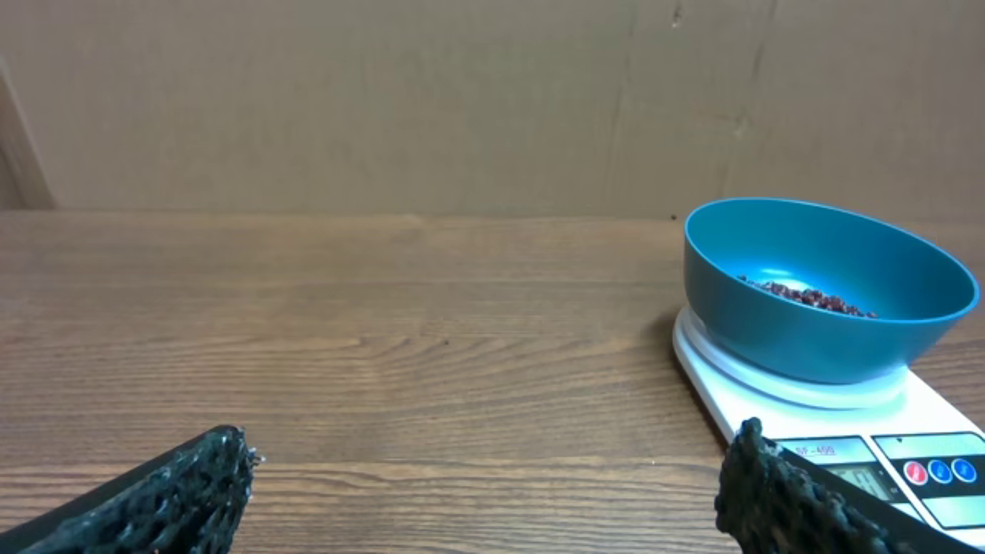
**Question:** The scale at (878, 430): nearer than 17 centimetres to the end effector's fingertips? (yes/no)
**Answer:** No.

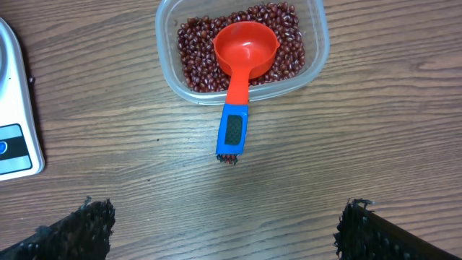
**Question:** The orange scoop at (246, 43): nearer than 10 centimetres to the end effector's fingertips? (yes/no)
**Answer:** No.

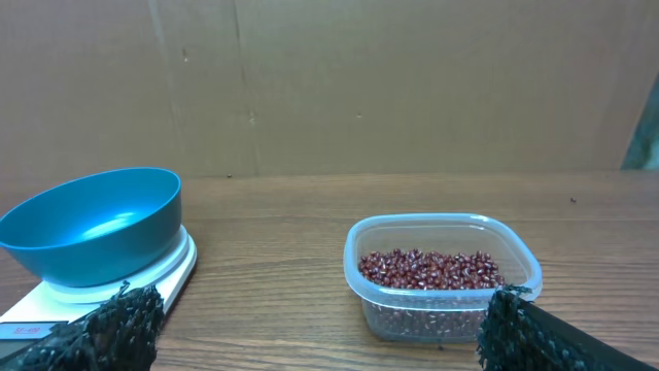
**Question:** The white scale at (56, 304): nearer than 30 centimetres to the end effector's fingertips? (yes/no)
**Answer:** No.

